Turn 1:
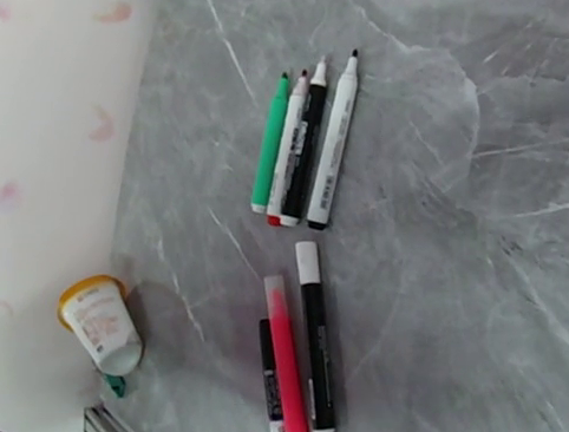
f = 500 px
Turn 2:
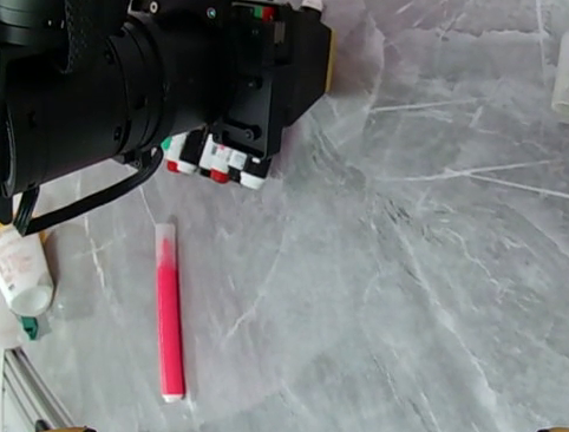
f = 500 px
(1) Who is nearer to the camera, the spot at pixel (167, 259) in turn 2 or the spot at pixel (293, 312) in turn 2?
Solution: The spot at pixel (293, 312) in turn 2.
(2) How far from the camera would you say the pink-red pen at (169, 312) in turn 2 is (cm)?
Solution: About 35.2 cm.
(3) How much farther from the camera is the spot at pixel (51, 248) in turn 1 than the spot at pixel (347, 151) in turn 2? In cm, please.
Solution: 42.9 cm.
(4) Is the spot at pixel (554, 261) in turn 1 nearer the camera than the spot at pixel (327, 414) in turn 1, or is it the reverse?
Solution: The spot at pixel (554, 261) in turn 1.
